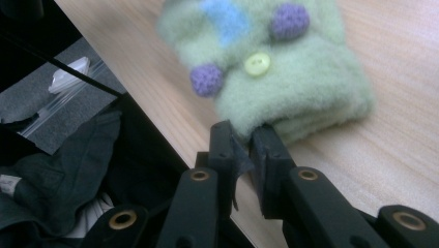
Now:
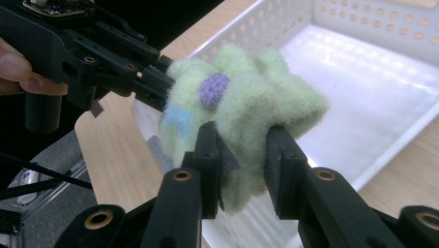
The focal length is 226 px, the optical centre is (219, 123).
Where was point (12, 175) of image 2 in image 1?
out of view
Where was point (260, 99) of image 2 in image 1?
moved
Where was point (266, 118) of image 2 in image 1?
moved
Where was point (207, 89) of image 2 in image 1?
moved
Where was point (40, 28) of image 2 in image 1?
out of view
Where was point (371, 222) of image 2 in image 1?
on the gripper
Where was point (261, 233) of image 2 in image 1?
out of view
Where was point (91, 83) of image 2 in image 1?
out of view
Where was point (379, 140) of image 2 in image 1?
out of view
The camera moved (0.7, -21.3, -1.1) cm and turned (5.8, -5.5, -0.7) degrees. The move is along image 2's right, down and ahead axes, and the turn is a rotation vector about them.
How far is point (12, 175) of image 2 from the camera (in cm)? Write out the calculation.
Same point in image 1: out of view, so can't triangulate
Depth by eye: about 123.0 cm
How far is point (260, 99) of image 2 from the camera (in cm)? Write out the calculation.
Same point in image 1: it moved, so can't triangulate
Depth by eye: about 7.8 cm
